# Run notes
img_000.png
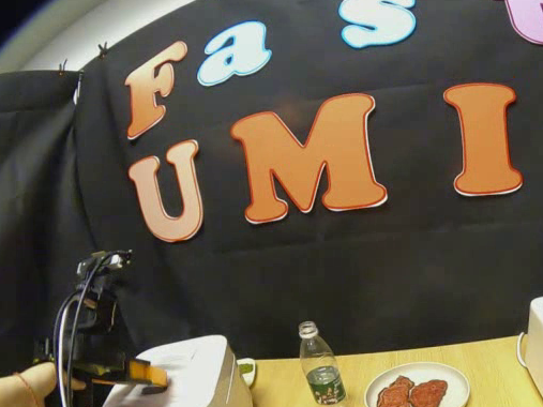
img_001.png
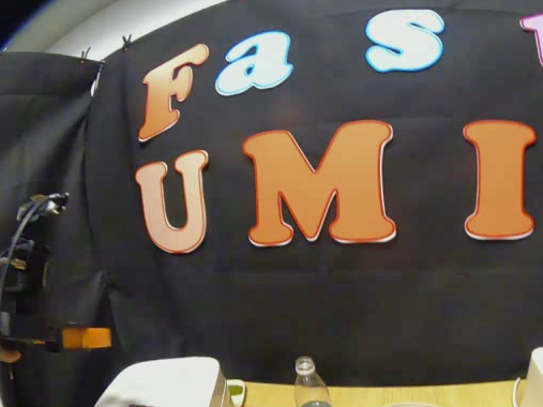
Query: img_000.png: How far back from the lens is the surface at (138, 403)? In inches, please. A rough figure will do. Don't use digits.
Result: sixteen inches
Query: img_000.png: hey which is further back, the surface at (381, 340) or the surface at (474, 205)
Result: the surface at (381, 340)
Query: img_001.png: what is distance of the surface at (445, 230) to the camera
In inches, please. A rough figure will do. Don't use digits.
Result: twenty-six inches
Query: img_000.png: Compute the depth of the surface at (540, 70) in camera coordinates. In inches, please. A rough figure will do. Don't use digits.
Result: twenty-two inches
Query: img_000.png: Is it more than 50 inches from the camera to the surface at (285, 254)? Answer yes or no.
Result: no
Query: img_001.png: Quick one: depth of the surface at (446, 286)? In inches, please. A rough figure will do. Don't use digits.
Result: twenty-six inches
